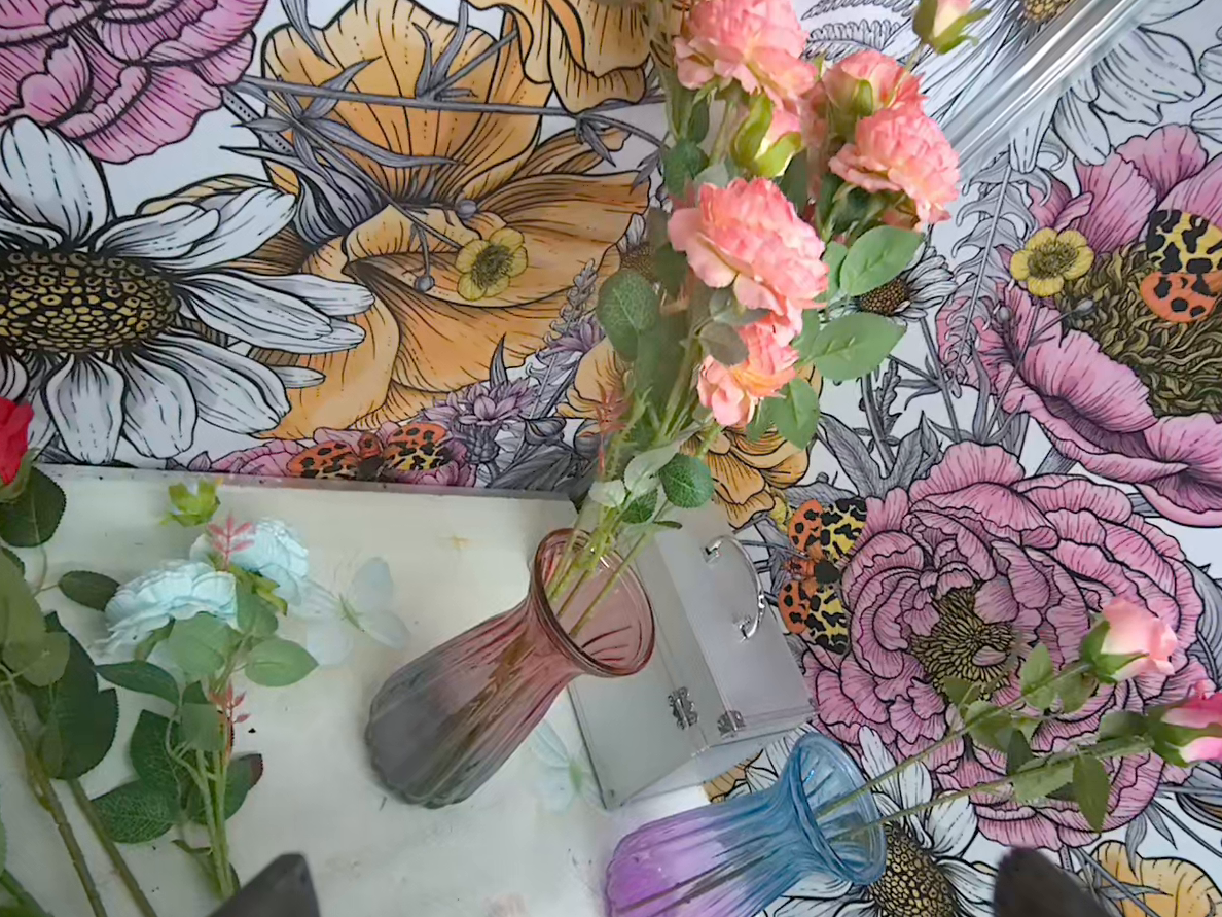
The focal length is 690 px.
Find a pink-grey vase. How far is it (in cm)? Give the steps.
Pixel: (456, 709)
Edges: (385, 788), (630, 570)
Span in the image = √((630 − 385)² + (788 − 570)²) = 328 px
True span ≈ 23.4 cm
Depth = focal length × true span / span in the image = 690 × 23.4 / 328 = 49.2 cm
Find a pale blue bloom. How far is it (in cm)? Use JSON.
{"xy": [182, 589], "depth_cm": 41.9}
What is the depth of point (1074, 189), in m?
0.631
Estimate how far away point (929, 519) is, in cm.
70.0
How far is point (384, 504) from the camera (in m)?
0.659
